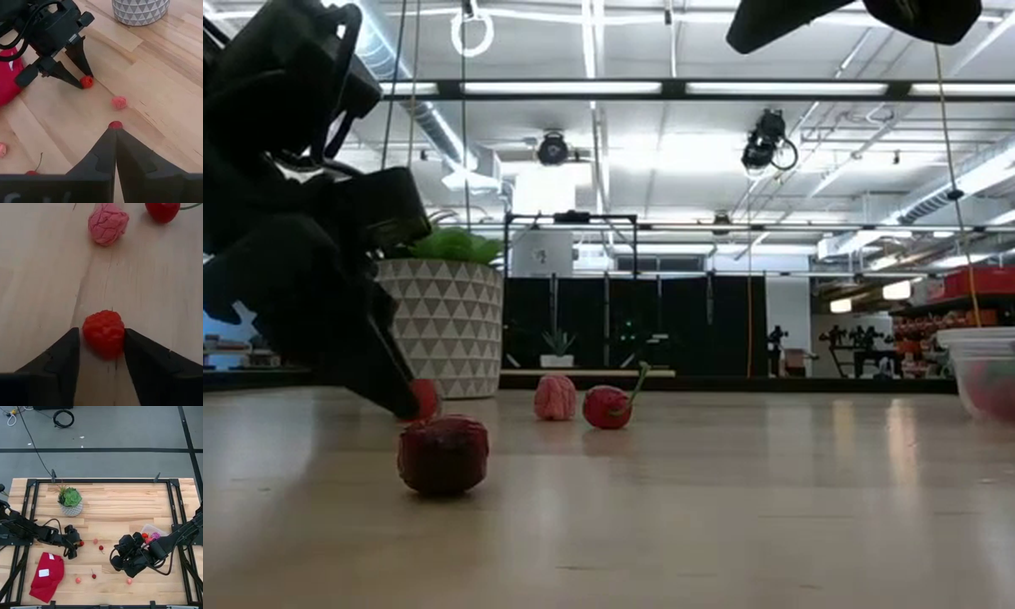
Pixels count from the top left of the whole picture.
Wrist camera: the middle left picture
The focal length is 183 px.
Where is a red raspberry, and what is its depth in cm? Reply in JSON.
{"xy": [104, 333], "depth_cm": 10.0}
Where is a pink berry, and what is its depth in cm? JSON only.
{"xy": [108, 224], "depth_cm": 12.4}
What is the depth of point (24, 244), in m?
0.136
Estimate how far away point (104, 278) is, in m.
0.129
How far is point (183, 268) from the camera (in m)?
0.135
